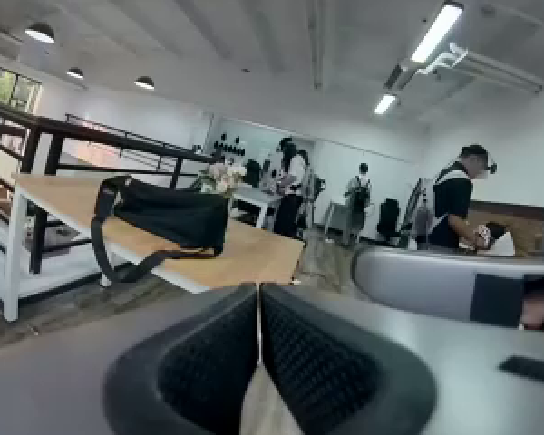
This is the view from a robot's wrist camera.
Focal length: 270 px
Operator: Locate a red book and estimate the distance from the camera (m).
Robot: I don't see any red book in this image.
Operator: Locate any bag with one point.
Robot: (164, 212)
